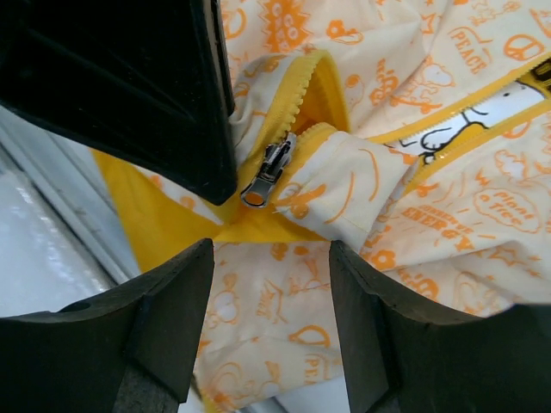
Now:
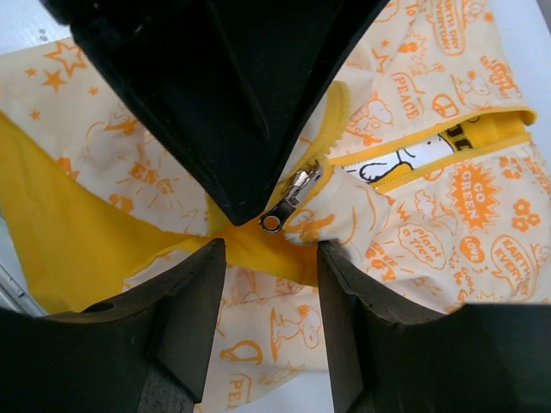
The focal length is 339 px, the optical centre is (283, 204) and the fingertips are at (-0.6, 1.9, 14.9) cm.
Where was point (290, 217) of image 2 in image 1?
[272, 192]
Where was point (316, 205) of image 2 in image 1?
[303, 177]
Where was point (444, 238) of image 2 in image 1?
[537, 199]
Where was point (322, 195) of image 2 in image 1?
[309, 166]
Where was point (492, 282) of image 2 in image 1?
out of view
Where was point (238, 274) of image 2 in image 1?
[298, 262]
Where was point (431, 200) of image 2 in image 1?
[519, 160]
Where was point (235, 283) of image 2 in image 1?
[294, 272]
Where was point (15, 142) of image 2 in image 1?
[124, 170]
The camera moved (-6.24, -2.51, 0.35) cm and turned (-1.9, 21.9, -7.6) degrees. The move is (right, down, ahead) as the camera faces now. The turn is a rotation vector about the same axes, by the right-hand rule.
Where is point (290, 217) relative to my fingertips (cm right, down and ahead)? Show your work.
In image 1: (272, 192)
Lens distortion: small
Corrected for the turn = (272, 192) rotated by (1.9, -21.9, 7.6) degrees = (137, 168)
Shift in x = 137 - 290 = -153 px
Pixels from centre = 137 - 283 = -146 px
Depth = (focal length * move right - pixels from centre * move ahead) / shift = (339 * (-6.24) - (-146) * 0.35) / (-153) = (-2115.36 - (-51.1)) / (-153) = -2064.26 / (-153) = 13.5 cm
Right of the camera = (x - centre x) * depth / focal length = (290 - 283) * 13.5 / 339 = 0.3 cm
Down from the camera = (y - centre y) * depth / focal length = (217 - 204) * 13.5 / 339 = 0.5 cm
From the fingertips = (right, down, depth) - fingertips = (0.3, 0.5, 13.5) - (-0.6, 1.9, 14.9) = (0.9, -1.4, -1.4) cm
Between the fingers? no
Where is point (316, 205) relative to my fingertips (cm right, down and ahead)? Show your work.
In image 1: (303, 177)
Lens distortion: small
Corrected for the turn = (303, 177) rotated by (1.9, -21.9, 7.6) degrees = (174, 158)
Shift in x = 174 - 316 = -142 px
Pixels from centre = 174 - 283 = -109 px
Depth = (focal length * move right - pixels from centre * move ahead) / shift = (339 * (-6.24) - (-109) * 0.35) / (-142) = (-2115.36 - (-38.15)) / (-142) = -2077.21 / (-142) = 14.6 cm
Right of the camera = (x - centre x) * depth / focal length = (316 - 283) * 14.6 / 339 = 1.4 cm
Down from the camera = (y - centre y) * depth / focal length = (205 - 204) * 14.6 / 339 = 0.0 cm
From the fingertips = (right, down, depth) - fingertips = (1.4, 0.0, 14.6) - (-0.6, 1.9, 14.9) = (2.0, -1.9, -0.3) cm
Between the fingers? maybe
